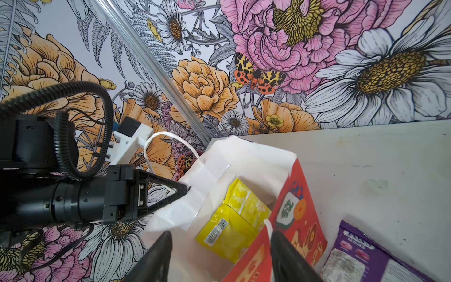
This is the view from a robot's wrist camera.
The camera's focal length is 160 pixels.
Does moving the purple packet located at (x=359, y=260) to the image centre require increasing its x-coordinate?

no

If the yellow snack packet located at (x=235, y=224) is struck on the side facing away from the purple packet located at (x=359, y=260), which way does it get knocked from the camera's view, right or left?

right

